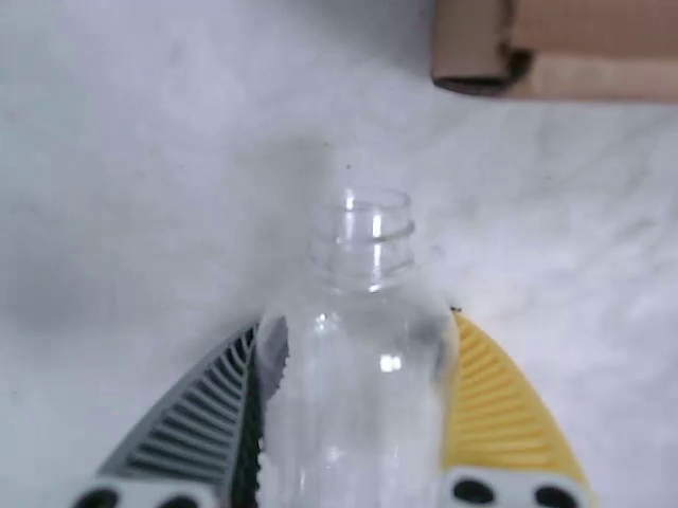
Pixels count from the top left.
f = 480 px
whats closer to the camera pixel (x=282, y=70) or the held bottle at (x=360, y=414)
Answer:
It's pixel (x=282, y=70).
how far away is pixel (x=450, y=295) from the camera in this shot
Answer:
Close to 12.3 cm.
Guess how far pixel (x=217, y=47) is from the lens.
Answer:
10.3 cm, roughly.
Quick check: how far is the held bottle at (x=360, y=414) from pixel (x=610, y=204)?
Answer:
Approximately 8.0 cm.
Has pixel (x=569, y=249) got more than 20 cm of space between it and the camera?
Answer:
No
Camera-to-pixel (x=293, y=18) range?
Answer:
The depth is 10.1 cm.
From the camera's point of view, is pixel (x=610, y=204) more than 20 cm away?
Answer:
No
